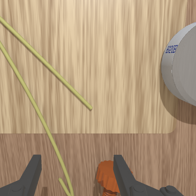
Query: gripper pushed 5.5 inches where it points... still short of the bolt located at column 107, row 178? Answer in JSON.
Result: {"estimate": false}
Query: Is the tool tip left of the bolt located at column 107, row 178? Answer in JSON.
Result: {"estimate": true}
